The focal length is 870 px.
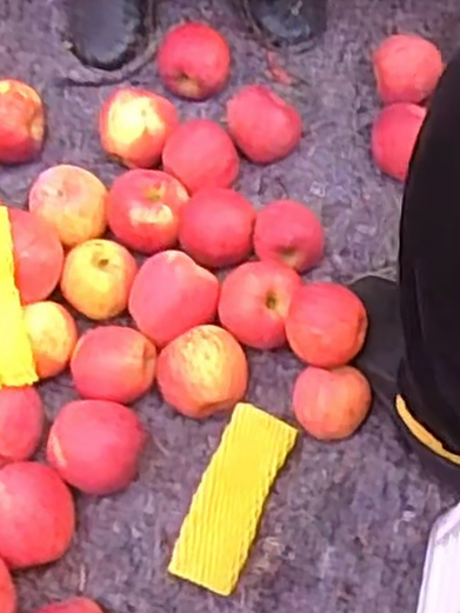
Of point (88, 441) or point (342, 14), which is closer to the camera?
point (88, 441)

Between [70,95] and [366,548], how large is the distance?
555 millimetres

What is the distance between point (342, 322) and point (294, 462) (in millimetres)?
132

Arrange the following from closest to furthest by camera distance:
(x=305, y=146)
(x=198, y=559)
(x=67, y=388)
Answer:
1. (x=198, y=559)
2. (x=67, y=388)
3. (x=305, y=146)

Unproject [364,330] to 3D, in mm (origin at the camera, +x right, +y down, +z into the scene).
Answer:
(115, 20, 746)

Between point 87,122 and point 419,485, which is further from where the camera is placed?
point 87,122

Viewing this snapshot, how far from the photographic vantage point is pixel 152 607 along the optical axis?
72.8 centimetres

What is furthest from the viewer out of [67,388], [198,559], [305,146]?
[305,146]

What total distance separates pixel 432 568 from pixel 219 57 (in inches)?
20.92

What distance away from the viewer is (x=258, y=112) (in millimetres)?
849

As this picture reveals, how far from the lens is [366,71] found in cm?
91.7

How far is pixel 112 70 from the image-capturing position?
942 millimetres

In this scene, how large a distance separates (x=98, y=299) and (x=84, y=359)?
0.063 meters

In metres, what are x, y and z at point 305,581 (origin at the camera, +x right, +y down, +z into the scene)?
(0.065, 0.239, 0.745)

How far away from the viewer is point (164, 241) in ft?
2.714

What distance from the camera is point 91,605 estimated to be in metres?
0.716

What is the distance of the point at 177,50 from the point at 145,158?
0.117 meters

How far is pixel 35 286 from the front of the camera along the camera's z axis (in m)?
0.780

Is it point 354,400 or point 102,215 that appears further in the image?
point 102,215

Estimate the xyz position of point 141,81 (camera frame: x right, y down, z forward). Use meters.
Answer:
(-0.092, -0.235, 0.934)

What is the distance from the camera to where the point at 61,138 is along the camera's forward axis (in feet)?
3.013

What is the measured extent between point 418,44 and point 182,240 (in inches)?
11.98

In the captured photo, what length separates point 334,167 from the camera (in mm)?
866
